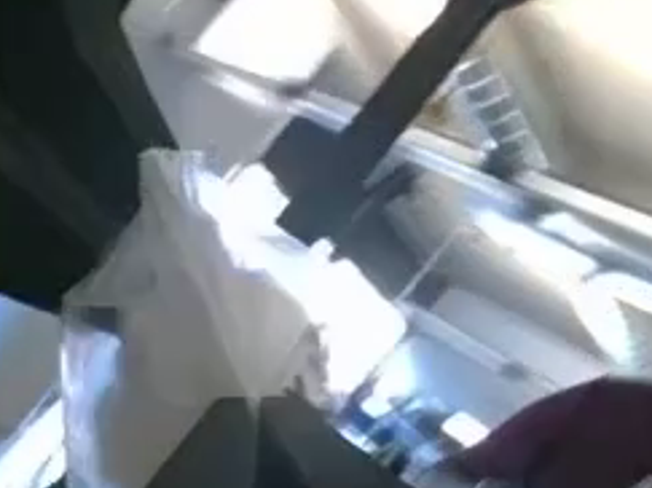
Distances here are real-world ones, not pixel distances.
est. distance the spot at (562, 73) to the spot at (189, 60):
1.87 m
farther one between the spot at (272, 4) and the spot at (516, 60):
the spot at (272, 4)
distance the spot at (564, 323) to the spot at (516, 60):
1.91 m
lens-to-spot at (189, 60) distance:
4.61 m
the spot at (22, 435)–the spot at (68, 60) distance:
5.08 m
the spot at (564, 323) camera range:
5.24 m
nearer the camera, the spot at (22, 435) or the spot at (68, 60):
the spot at (68, 60)
